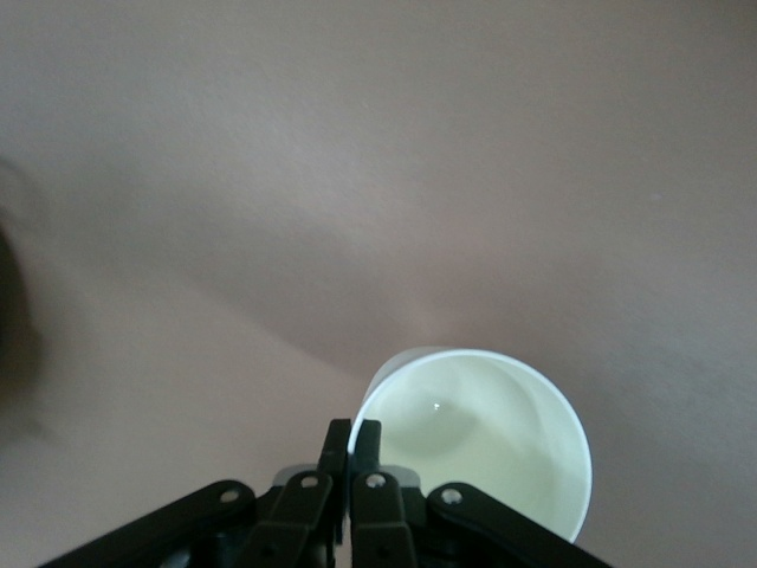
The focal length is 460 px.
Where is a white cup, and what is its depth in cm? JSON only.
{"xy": [471, 417], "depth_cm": 20.4}
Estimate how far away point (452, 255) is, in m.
0.278
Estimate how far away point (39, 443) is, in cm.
32.5
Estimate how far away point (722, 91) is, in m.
0.252
